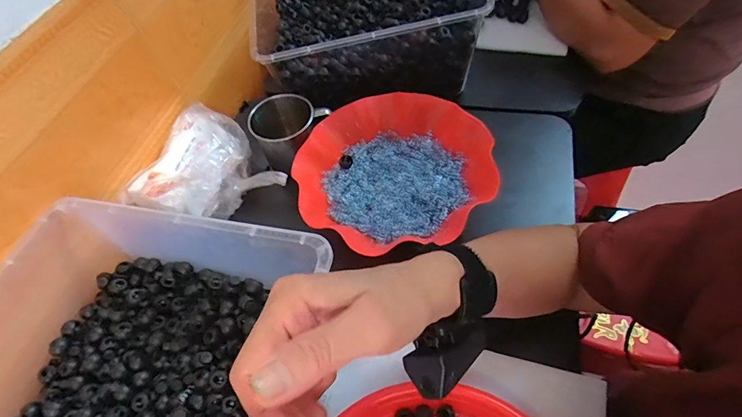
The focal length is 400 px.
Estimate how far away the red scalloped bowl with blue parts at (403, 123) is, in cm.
47.6
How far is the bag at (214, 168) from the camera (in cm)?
49.9
